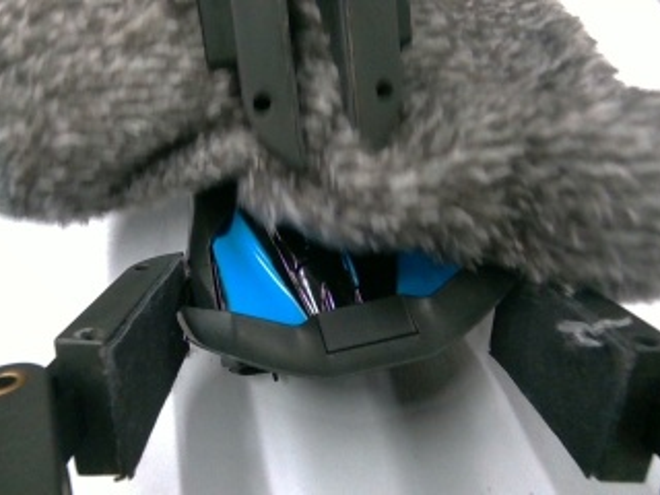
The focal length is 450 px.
What distance is point x=458, y=392 from the camera at? Give it in centimetres. Just the number. Answer: 10.8
Depth reading at point x=493, y=89? Give it in centimetres. Just the number. Answer: 7.5
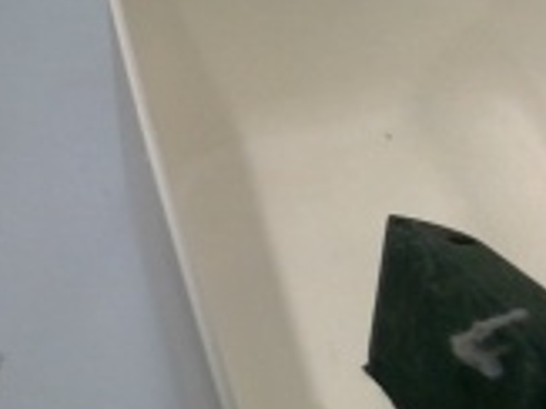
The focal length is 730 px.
What distance is point x=95, y=55 from the camera at? Give it in centimetres. Just the number. Answer: 29.7
Depth reading at point x=453, y=159? Give it in centimetres. Just the number. Answer: 30.1
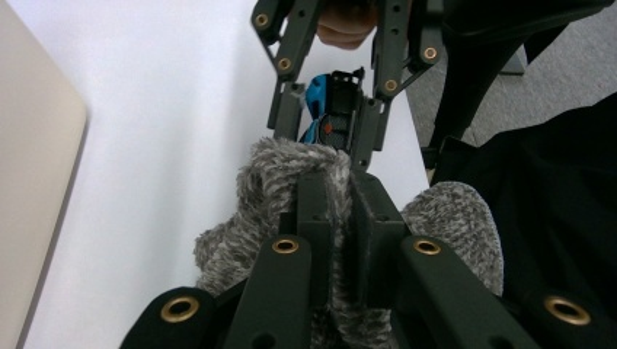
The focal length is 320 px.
What distance is point x=79, y=48 from the camera at? Give it in centimetres. Just the number. Answer: 32.5
Depth reading at point x=501, y=61? Give it in centimetres. Just the number. Answer: 39.8
